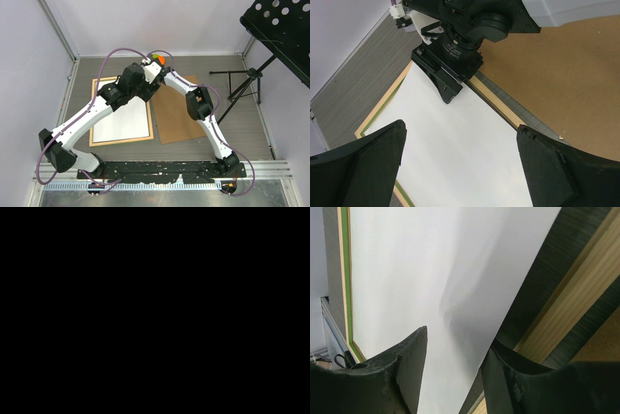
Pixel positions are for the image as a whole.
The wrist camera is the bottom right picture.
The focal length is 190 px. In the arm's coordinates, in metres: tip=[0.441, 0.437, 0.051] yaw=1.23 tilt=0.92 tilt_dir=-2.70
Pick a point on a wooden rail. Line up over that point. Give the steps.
Wooden rail: pixel (572, 289)
Going straight down, the gripper lands at: (465, 326)
Gap right in the picture ≈ 0.076 m
Gap up in the picture ≈ 0.042 m
Picture right, in the arm's axes = (cos(yaw), sin(yaw)) = (cos(1.23), sin(1.23)) = (0.334, 0.942)
Picture up, in the arm's axes = (-sin(yaw), cos(yaw)) = (-0.942, 0.334)
Move = gap right * picture right + gap up * picture up = 0.076 * (0.334, 0.942) + 0.042 * (-0.942, 0.334) = (-0.014, 0.086) m
Target = tip + move = (0.441, 0.437) + (-0.014, 0.086) = (0.427, 0.523) m
Length of the move = sqrt((-0.014)^2 + 0.086^2) = 0.087 m
Lined up to begin with (within 0.02 m)? 0.087 >= 0.02, so no
